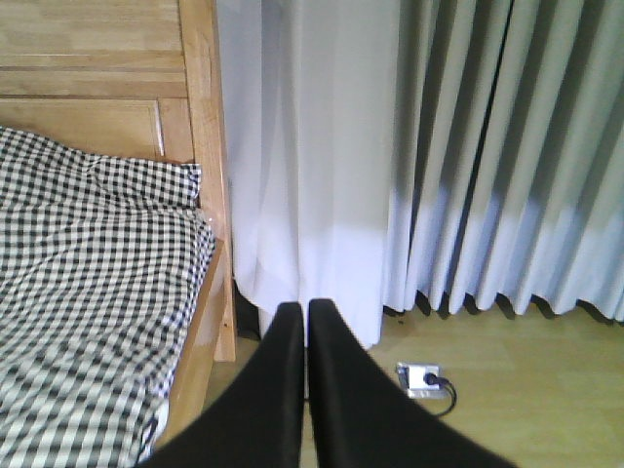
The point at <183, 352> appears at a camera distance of 32.0 in.
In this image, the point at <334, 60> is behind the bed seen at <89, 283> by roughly 11.3 in.
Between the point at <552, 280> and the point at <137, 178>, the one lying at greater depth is the point at <552, 280>.
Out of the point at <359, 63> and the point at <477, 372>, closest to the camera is the point at <359, 63>.
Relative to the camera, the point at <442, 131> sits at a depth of 48.6 in.
